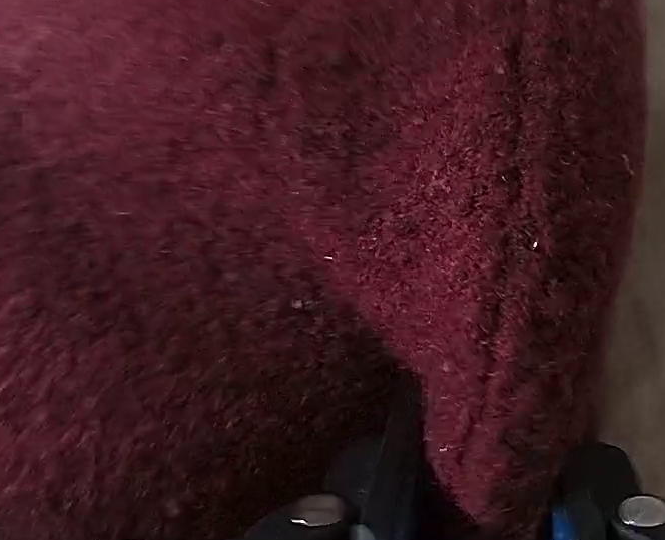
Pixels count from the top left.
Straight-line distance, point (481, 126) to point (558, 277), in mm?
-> 27 mm
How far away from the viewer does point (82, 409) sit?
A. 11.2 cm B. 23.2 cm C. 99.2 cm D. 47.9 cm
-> A. 11.2 cm
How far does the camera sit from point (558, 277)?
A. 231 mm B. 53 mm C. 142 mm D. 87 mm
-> D. 87 mm
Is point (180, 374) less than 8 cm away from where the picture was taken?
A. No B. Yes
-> A. No
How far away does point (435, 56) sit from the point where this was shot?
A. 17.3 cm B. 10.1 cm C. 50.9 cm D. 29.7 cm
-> B. 10.1 cm
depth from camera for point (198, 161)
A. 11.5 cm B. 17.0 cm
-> A. 11.5 cm
